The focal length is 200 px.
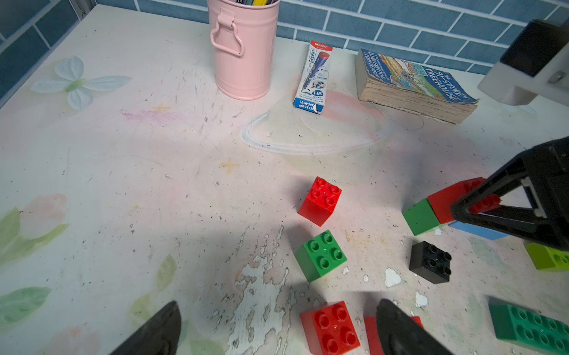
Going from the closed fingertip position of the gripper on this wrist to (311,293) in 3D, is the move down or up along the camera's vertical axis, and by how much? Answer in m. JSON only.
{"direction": "down", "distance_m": 0.050}

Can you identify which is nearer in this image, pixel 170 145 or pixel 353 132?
pixel 170 145

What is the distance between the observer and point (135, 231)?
212mm

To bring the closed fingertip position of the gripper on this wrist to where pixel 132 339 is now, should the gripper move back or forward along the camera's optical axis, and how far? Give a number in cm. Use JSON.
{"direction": "back", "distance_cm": 2.6}

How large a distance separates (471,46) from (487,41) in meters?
0.032

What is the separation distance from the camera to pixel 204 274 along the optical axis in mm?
202

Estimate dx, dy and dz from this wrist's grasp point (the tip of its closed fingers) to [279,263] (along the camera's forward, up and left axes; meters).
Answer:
(0.122, -0.024, -0.002)

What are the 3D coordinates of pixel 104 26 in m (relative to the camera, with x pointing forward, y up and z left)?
(0.372, 0.286, 0.322)

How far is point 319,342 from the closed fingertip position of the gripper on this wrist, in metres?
0.093

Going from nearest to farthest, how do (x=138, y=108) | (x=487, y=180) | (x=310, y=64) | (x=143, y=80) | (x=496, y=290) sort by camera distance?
(x=487, y=180)
(x=496, y=290)
(x=138, y=108)
(x=143, y=80)
(x=310, y=64)

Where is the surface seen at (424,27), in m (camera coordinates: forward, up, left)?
(0.455, 0.346, -0.333)

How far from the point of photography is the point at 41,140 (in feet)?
0.812

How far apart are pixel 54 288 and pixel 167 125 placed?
0.203 meters

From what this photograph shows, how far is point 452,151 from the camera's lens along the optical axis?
13.48 inches

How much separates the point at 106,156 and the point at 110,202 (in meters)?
0.064

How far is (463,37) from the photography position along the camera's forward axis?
0.468 meters

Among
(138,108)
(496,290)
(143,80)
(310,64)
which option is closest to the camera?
(496,290)

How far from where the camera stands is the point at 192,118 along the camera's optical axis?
0.969 feet

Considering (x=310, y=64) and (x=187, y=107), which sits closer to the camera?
(x=187, y=107)

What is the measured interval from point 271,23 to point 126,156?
0.243m

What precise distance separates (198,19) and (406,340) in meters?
0.600

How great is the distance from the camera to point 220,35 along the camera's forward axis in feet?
0.849

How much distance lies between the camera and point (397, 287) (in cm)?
22.3

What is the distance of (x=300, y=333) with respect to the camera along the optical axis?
0.190m

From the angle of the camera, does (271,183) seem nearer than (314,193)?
No

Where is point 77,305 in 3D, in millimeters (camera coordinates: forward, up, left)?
(177, -96, 178)

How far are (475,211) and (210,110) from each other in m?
0.340
